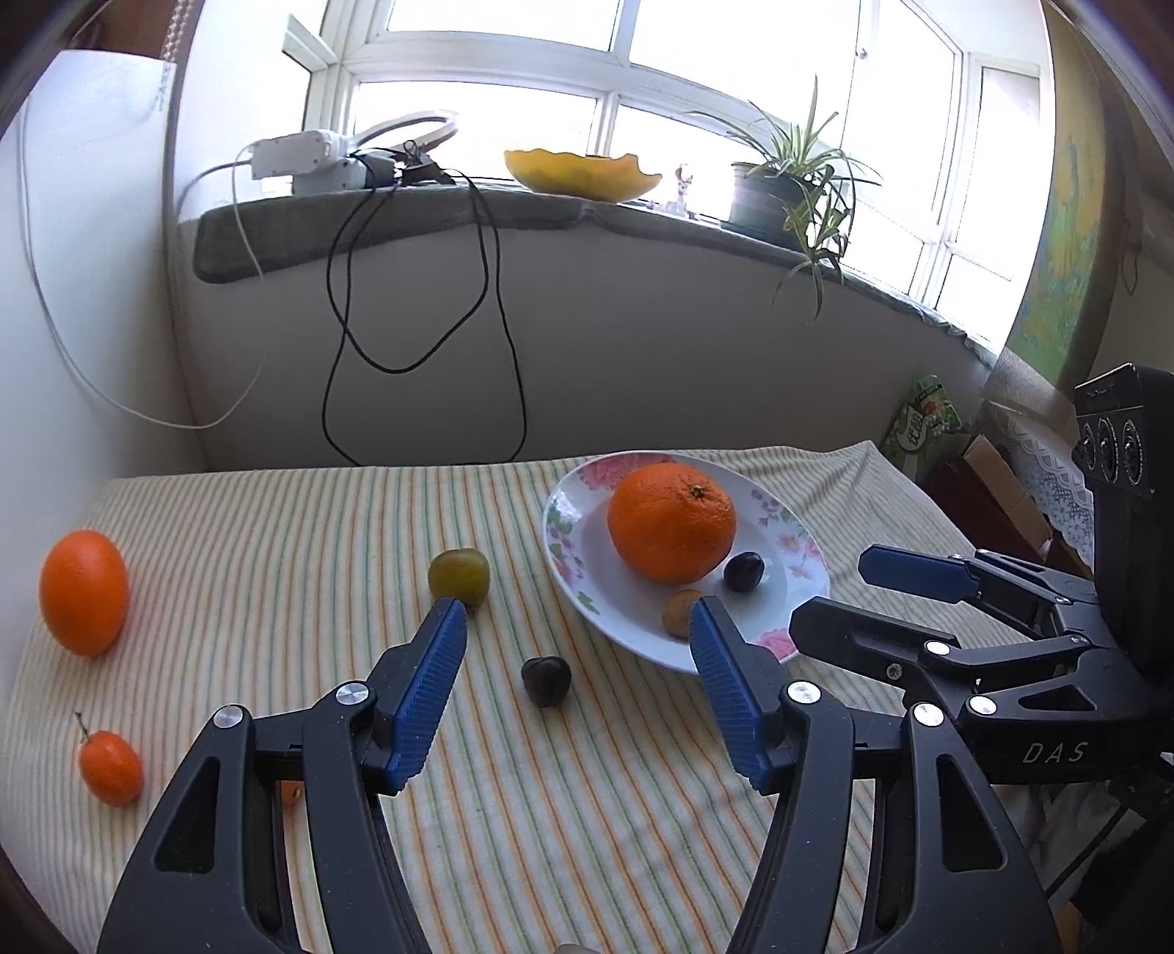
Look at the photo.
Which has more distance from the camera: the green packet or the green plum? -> It's the green packet.
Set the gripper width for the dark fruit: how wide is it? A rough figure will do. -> Just about 2 cm.
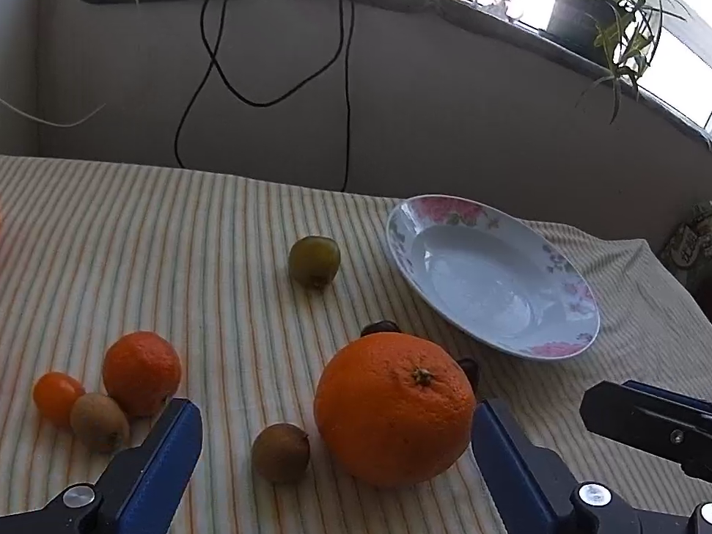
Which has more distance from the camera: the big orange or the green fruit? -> It's the green fruit.
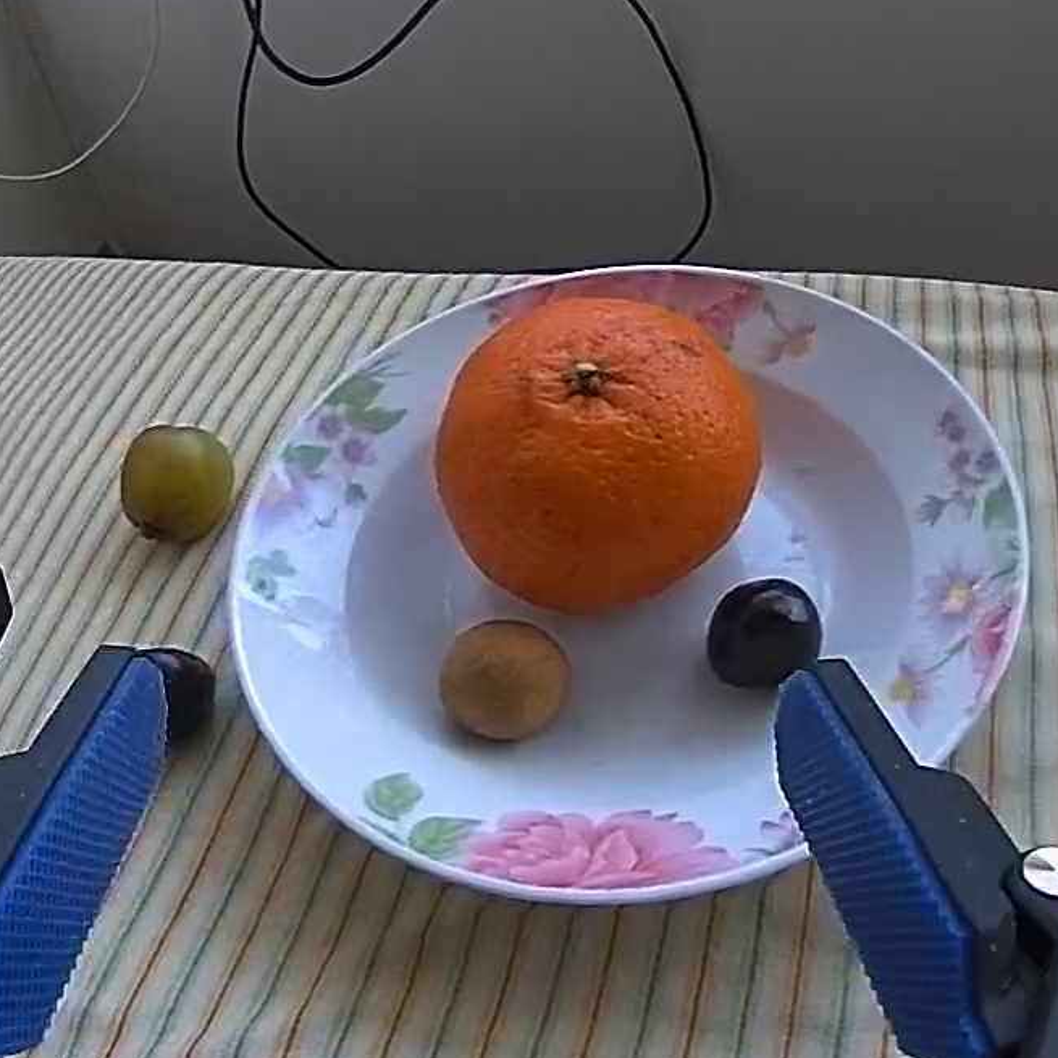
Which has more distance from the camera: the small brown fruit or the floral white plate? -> It's the floral white plate.
